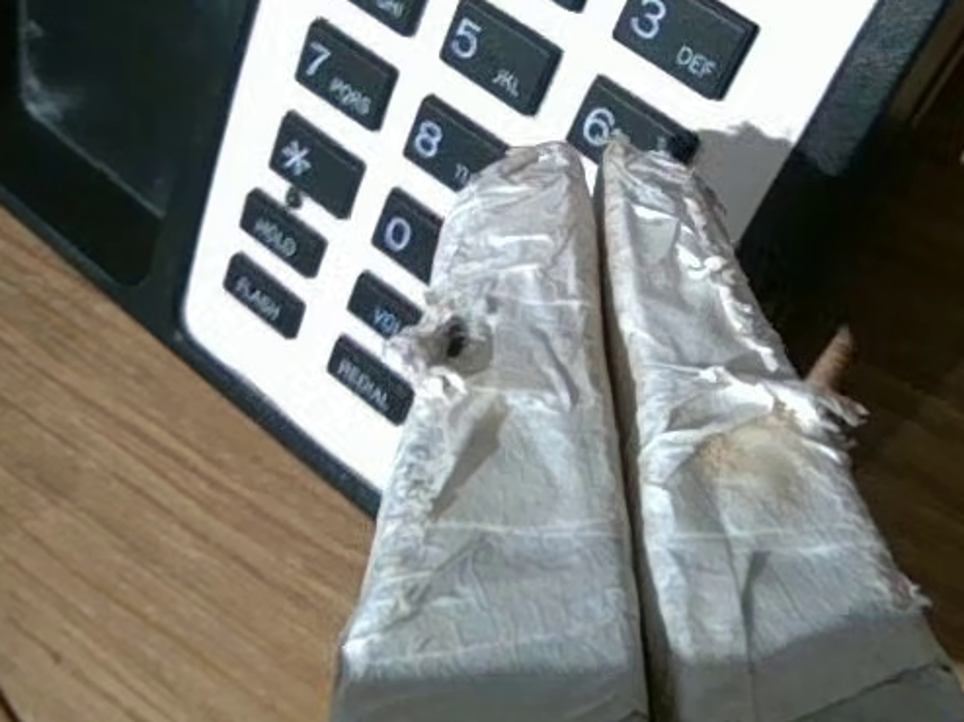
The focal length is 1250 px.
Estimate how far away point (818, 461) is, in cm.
8.4
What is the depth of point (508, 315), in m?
0.094
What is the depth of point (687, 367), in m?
0.090
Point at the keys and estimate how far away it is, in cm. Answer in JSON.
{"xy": [504, 53], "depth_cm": 15.3}
